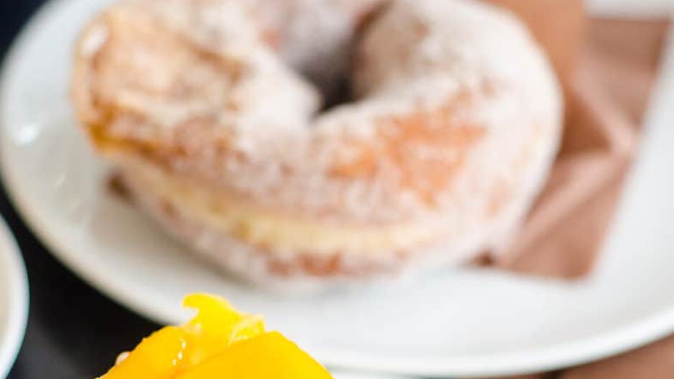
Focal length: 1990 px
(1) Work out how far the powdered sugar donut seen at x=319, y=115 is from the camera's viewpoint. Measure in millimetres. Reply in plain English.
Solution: Along the camera's viewing axis, the powdered sugar donut seen at x=319, y=115 is 462 millimeters out.
